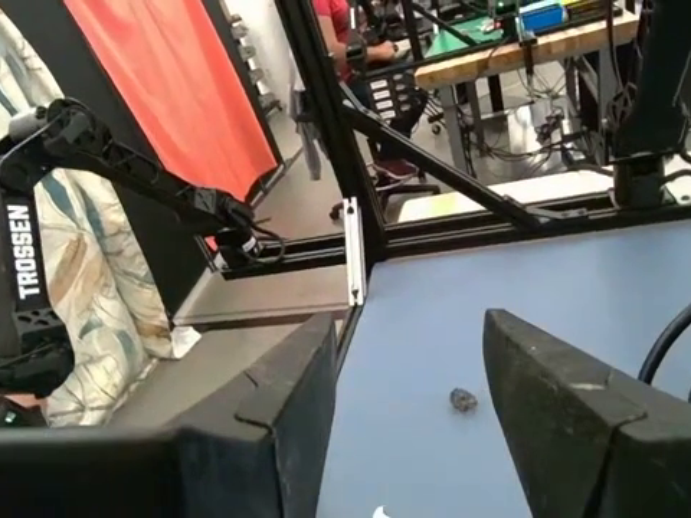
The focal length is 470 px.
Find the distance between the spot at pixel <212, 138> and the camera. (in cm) about 298.5 cm
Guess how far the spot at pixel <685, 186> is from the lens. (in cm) about 58.5 cm
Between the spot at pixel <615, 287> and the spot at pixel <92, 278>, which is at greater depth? the spot at pixel <92, 278>
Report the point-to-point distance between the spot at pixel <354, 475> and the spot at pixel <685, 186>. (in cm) about 54.5 cm
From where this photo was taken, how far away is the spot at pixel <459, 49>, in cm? about 186.1 cm
